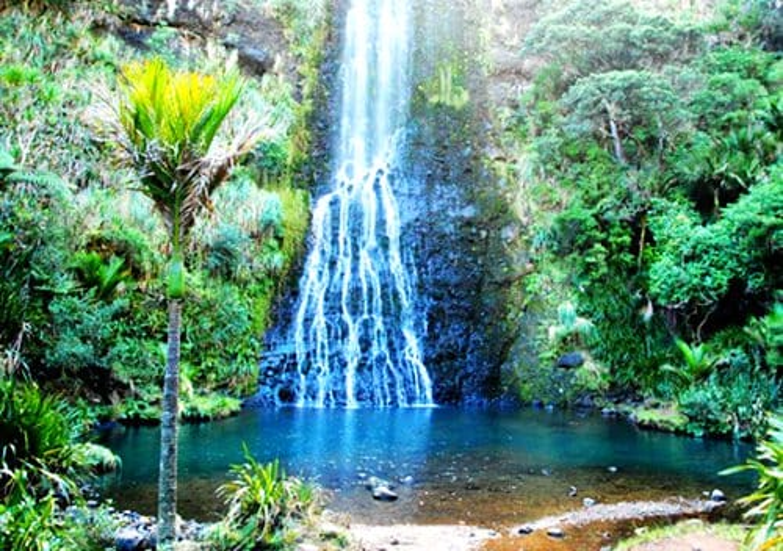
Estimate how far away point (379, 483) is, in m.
9.23
